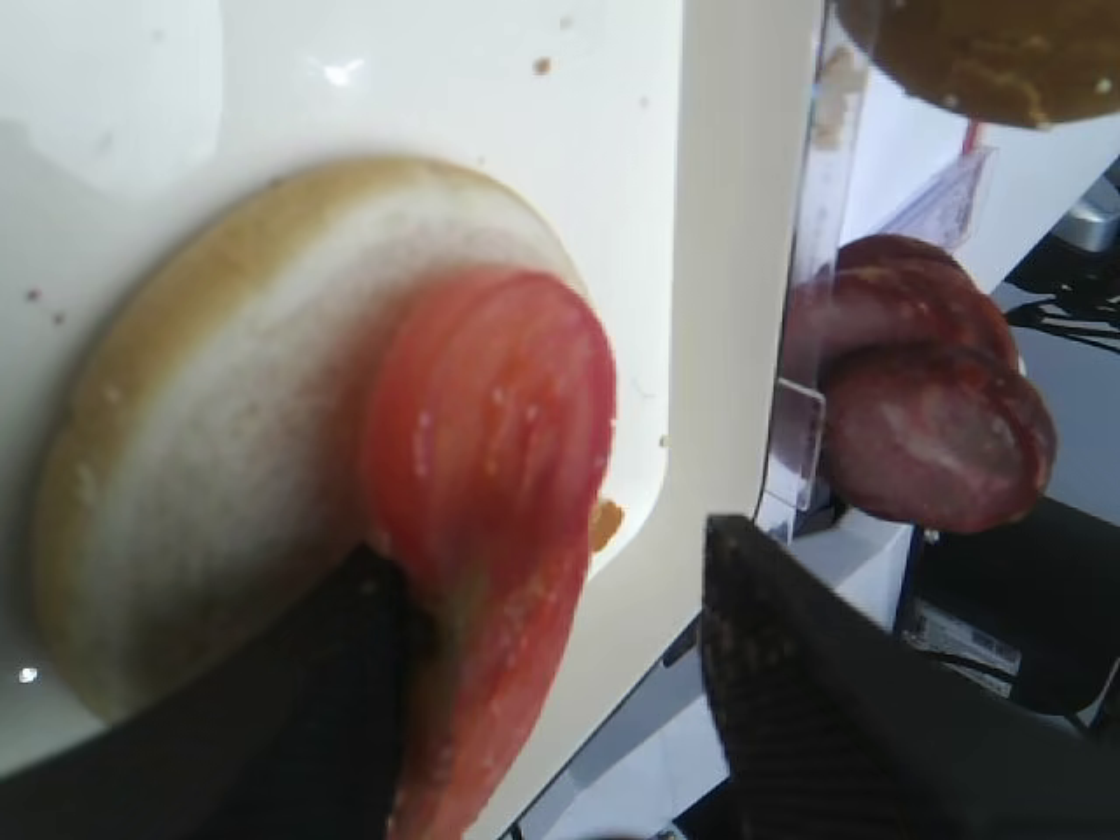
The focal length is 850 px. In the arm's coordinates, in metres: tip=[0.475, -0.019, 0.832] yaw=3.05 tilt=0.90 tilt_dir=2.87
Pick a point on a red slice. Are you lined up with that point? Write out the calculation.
Red slice: at (492, 401)
Where the gripper would land if lowered straight down: (555, 570)
Error right in the image: about -0.008 m
Error up in the image: about 0.030 m
Image right, in the arm's axes = (cos(yaw), sin(yaw)) = (cos(3.05), sin(3.05)) = (-0.996, 0.091)
Image up, in the arm's axes = (-sin(yaw), cos(yaw)) = (-0.091, -0.996)
Move = error right * image right + error up * image up = -0.008 * (-0.996, 0.091) + 0.030 * (-0.091, -0.996) = (0.005, -0.031) m
New position = tip + move = (0.475, -0.019) + (0.005, -0.031) = (0.480, -0.050) m
Length of the move = sqrt(0.005^2 + (-0.031)^2) = 0.031 m
Lined up (within 0.02 m)? 0.031 >= 0.02, so no
